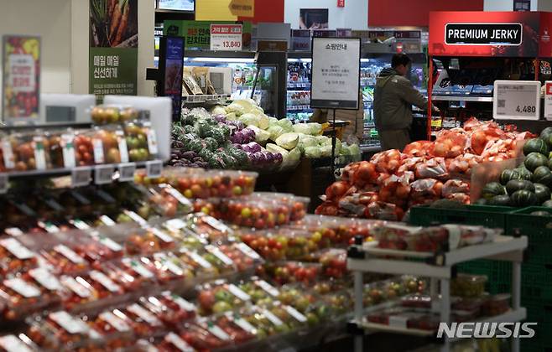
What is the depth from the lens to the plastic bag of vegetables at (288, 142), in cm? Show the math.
Opposite edges: (275, 141), (299, 141)
Physical size across the view ≈ 24.5 cm
Size in the image = 299 - 275 = 24 px
Focal length ≈ 980 px
Depth = focal length * physical size / size in the image = 980 * 24.5 / 24 = 1000.4 cm
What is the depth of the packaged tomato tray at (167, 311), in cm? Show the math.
Opposite edges: (138, 300), (196, 313)
Physical size across the view ≈ 21.6 cm
Size in the image = sqrt((196 - 138)^2 + (313 - 300)^2) = 59 px
Depth = focal length * physical size / size in the image = 980 * 21.6 / 59 = 358.8 cm
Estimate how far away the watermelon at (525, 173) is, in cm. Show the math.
Opposite edges: (517, 172), (532, 172)
Physical size across the view ≈ 9.5 cm
Size in the image = 532 - 517 = 15 px
Depth = focal length * physical size / size in the image = 980 * 9.5 / 15 = 620.7 cm
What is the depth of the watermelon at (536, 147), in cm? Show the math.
Opposite edges: (522, 149), (550, 150)
Physical size across the view ≈ 19.6 cm
Size in the image = sqrt((550 - 522)^2 + (150 - 149)^2) = 28 px
Depth = focal length * physical size / size in the image = 980 * 19.6 / 28 = 686.0 cm
